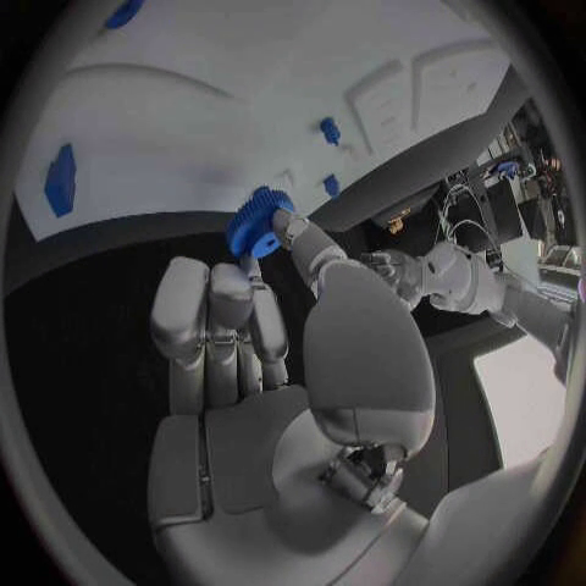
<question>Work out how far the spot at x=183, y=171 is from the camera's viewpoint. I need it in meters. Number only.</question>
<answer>0.105</answer>
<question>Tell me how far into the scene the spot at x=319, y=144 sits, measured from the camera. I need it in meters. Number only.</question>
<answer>0.145</answer>
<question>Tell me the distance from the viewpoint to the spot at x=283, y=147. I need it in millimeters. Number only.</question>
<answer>133</answer>
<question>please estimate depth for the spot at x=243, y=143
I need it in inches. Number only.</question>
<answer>4.4</answer>
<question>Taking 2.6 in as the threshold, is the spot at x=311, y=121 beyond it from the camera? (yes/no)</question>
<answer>Yes</answer>
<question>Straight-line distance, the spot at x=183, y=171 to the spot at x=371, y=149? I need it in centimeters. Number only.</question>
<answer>22.2</answer>
